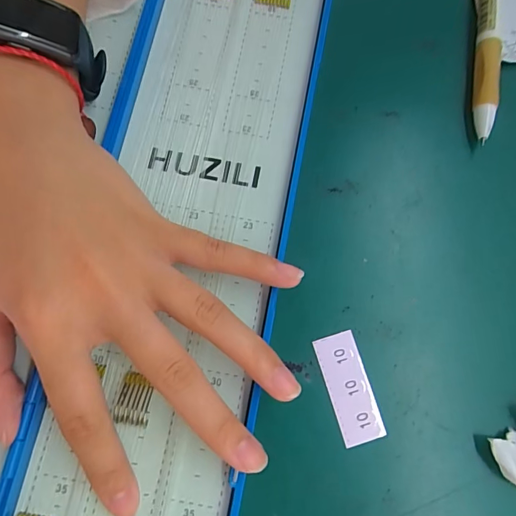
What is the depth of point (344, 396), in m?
0.175
